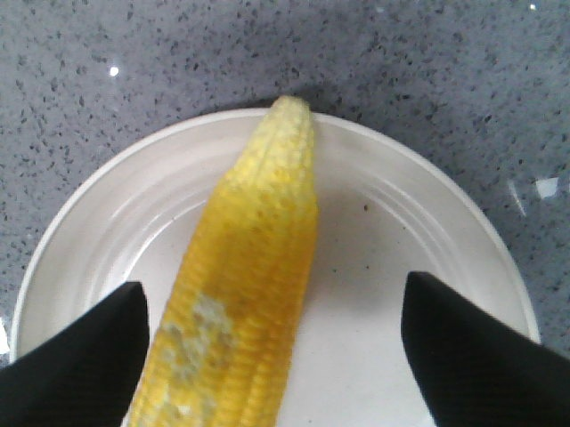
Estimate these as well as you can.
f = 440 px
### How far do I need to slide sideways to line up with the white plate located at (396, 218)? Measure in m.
right 0.048 metres

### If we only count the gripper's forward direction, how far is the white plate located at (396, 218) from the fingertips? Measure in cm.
5.5 centimetres

